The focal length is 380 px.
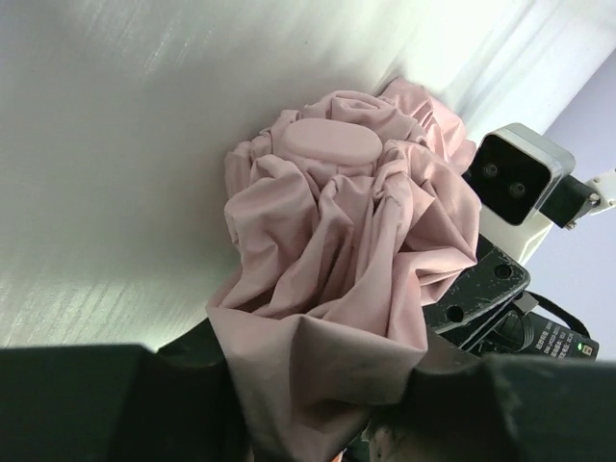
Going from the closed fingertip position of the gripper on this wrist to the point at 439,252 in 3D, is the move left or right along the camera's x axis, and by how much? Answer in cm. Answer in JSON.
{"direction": "right", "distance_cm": 3.2}

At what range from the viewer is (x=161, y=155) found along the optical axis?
3.16 inches

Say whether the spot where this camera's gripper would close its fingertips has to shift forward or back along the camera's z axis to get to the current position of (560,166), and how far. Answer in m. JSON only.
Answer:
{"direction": "forward", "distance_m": 0.035}

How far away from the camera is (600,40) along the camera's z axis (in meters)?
0.440

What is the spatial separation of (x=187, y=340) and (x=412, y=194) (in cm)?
6.5

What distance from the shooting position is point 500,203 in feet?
0.691

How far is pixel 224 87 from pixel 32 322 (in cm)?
6.8

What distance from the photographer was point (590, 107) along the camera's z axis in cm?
67.5

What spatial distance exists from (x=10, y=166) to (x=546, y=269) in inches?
31.26

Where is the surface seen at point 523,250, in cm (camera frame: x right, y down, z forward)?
(11.7, 1.1, 20.7)

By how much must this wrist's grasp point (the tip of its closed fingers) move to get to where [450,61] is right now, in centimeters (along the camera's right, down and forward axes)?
(5.9, -9.3, 1.1)

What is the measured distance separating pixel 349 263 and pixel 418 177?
0.125 feet

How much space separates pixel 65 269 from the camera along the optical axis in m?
0.081

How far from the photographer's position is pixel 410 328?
0.079 metres

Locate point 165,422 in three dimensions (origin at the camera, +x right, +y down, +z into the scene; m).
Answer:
(-0.017, 0.022, 0.043)

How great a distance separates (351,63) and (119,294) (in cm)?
9.2

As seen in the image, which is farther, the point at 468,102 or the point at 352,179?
the point at 468,102

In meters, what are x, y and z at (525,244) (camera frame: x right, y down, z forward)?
(0.117, 0.007, 0.206)

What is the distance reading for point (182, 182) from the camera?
90 mm

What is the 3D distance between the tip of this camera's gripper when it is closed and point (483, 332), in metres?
0.109

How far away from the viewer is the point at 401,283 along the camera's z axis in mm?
84

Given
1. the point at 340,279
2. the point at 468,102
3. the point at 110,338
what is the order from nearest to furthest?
1. the point at 340,279
2. the point at 110,338
3. the point at 468,102

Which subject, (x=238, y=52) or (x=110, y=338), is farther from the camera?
(x=110, y=338)

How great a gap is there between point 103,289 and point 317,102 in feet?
0.249

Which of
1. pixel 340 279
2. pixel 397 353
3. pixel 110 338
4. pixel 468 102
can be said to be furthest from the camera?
pixel 468 102

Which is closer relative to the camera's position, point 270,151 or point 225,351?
point 225,351

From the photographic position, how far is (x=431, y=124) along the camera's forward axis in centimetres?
14.8
